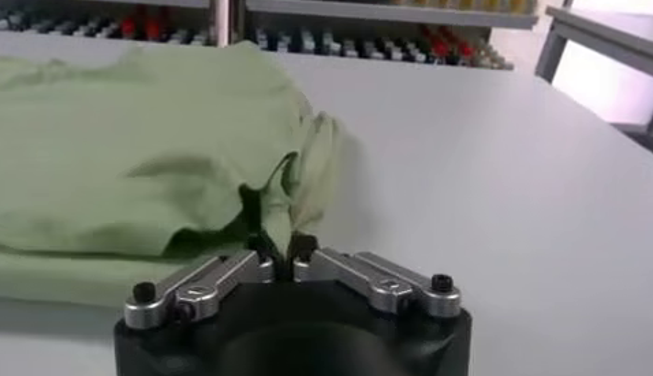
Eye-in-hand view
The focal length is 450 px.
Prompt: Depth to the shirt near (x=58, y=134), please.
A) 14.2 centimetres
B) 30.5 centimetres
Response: B) 30.5 centimetres

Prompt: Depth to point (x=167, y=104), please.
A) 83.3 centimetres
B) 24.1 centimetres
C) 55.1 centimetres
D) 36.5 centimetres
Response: D) 36.5 centimetres

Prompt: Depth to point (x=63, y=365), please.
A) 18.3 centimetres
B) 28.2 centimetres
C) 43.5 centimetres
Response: A) 18.3 centimetres

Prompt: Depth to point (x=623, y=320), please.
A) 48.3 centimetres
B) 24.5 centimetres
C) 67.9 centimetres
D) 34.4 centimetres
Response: B) 24.5 centimetres

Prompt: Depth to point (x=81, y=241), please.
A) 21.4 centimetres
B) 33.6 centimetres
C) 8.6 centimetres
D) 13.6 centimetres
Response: A) 21.4 centimetres

